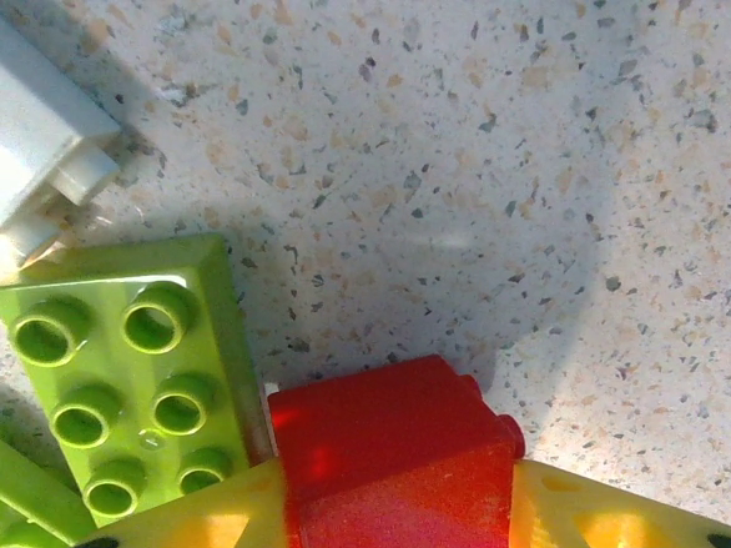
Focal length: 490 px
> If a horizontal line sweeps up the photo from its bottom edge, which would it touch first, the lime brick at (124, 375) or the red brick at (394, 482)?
the red brick
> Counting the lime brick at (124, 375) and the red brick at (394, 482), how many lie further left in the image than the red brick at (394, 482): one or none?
one
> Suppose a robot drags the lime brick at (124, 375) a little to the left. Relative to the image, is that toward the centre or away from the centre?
away from the centre
